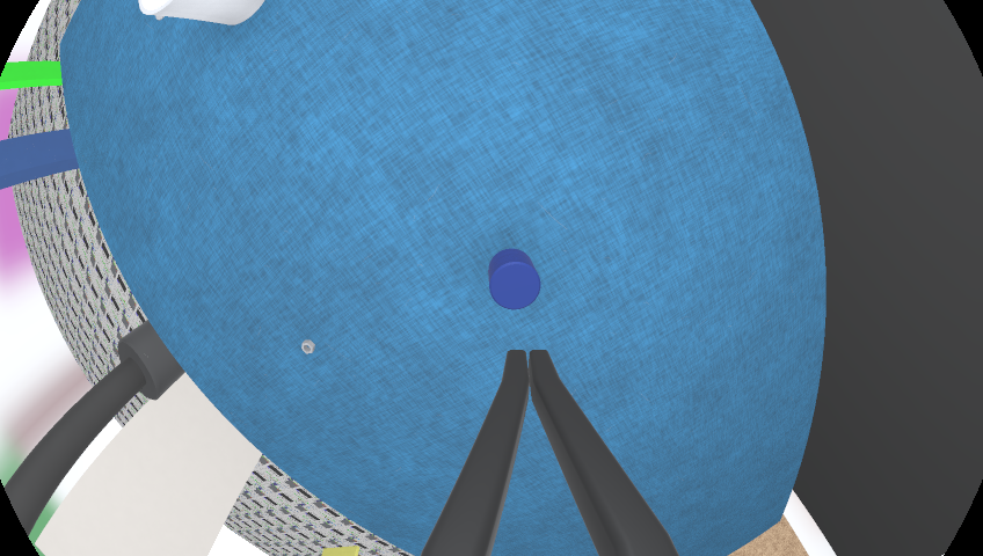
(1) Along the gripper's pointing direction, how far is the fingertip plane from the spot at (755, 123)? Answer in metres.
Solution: 0.116 m
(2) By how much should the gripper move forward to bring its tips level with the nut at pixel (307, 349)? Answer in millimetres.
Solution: 95 mm
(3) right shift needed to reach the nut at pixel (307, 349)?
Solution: no
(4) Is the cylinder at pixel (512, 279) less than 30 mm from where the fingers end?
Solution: no
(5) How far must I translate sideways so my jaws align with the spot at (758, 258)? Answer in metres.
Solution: right by 0.213 m
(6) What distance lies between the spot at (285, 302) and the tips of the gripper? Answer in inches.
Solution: 7.8 in
